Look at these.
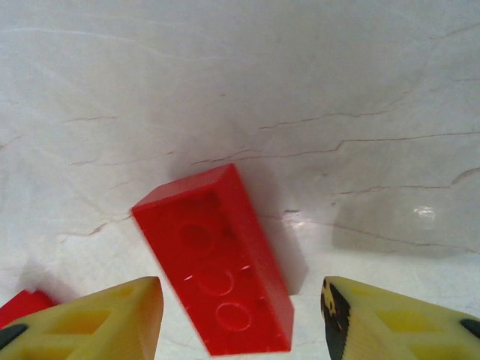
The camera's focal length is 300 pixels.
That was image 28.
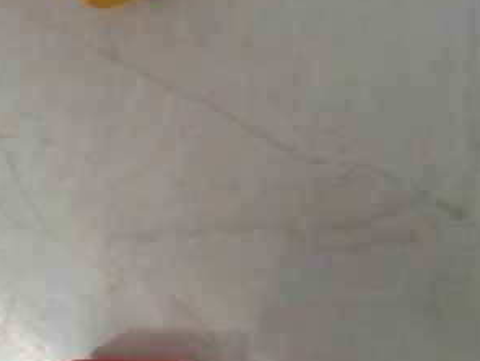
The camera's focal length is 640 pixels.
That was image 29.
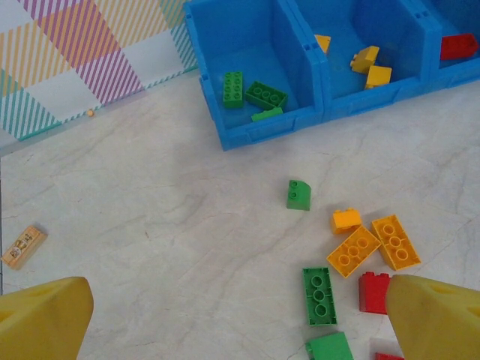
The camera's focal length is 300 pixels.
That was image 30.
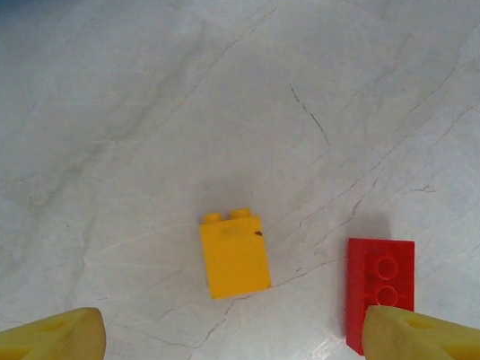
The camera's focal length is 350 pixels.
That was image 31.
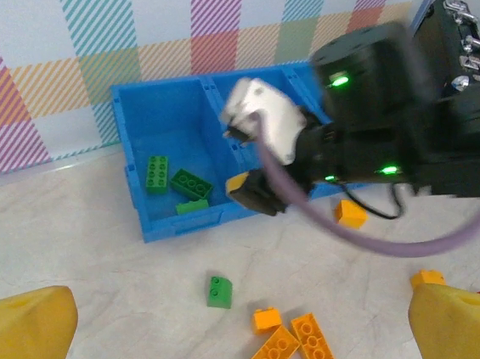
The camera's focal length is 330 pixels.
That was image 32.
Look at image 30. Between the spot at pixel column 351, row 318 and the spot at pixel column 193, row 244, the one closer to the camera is the spot at pixel column 351, row 318.
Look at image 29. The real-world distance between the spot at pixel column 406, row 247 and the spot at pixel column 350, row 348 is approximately 2.8 cm.
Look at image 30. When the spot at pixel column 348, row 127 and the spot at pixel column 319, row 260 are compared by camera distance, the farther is the spot at pixel column 348, row 127.
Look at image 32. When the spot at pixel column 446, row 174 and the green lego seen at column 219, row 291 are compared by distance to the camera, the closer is the spot at pixel column 446, row 174.
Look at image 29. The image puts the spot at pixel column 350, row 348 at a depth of 15.8 cm.
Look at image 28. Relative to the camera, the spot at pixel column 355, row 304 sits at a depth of 7.0 cm.
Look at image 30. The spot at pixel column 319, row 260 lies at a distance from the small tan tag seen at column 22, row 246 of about 42.9 cm.
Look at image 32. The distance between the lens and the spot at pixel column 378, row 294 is 48.1 cm.
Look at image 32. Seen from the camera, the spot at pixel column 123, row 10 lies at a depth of 45.3 cm.
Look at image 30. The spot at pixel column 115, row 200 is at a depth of 46.1 cm.
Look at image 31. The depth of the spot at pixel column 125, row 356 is 19.4 cm.
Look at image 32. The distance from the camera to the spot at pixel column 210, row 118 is 53.7 cm.
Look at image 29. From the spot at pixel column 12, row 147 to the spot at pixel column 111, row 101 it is 3.1 cm.
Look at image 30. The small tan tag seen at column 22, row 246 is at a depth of 43.5 cm.
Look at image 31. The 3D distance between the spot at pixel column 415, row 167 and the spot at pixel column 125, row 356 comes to 21.3 cm.
